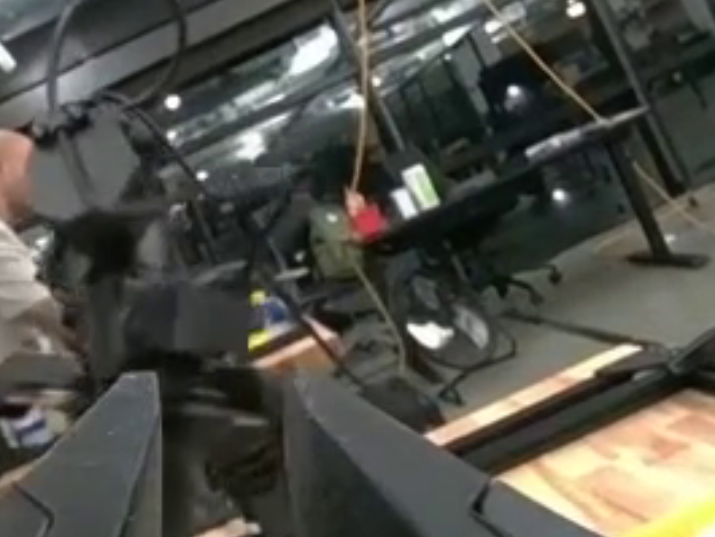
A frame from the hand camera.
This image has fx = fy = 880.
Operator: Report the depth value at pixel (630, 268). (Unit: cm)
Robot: About 513.1 centimetres
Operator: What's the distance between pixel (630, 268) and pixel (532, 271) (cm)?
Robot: About 56.4 centimetres
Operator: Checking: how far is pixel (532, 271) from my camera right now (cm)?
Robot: About 493.0 centimetres
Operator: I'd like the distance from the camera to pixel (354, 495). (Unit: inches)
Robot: About 3.3 inches
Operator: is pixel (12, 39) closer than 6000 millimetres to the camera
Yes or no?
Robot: Yes
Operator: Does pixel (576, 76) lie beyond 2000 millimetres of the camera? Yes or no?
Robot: Yes
